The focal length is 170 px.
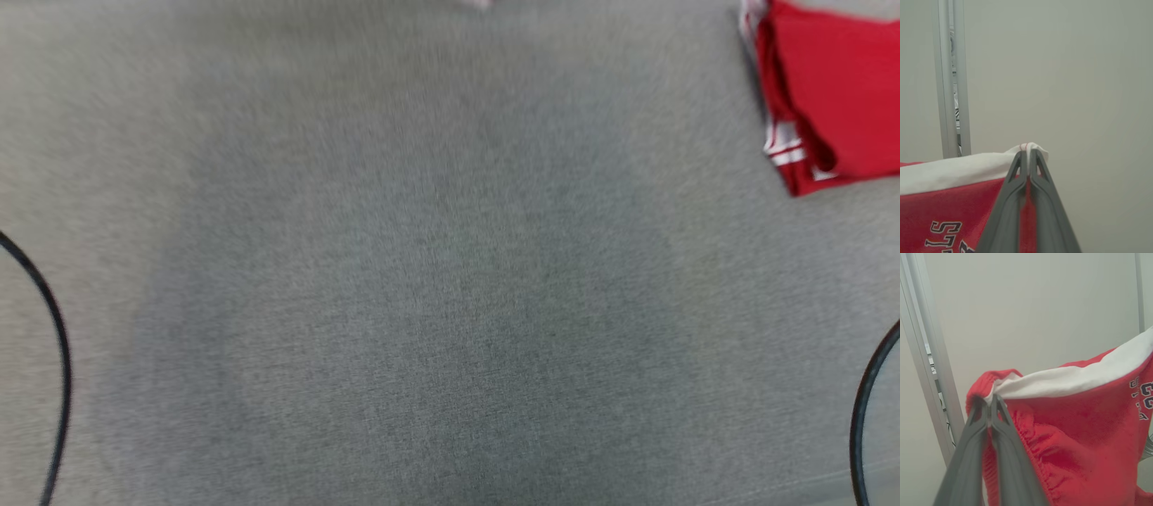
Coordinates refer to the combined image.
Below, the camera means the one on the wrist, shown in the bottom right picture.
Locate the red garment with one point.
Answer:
(1082,428)

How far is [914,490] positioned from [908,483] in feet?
0.083

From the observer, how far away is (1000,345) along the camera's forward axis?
44.7 centimetres

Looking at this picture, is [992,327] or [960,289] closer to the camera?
[960,289]

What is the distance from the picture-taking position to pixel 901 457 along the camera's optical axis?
0.315 metres

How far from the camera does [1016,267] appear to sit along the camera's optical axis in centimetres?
45.4

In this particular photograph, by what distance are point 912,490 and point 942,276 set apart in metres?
0.474

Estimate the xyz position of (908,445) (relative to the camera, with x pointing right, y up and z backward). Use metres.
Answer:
(-0.258, -0.145, -0.328)

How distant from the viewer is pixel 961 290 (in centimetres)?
37.1

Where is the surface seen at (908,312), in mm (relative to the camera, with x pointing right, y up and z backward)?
(-242, 140, -316)

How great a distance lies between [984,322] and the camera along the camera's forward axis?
0.413 metres

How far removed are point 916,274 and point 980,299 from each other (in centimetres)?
14.2

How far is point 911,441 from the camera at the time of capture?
0.335 metres

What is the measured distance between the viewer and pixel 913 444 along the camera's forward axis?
0.337m

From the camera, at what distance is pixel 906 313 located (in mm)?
314

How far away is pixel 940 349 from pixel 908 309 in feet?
0.333

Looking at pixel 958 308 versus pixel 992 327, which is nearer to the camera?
pixel 958 308
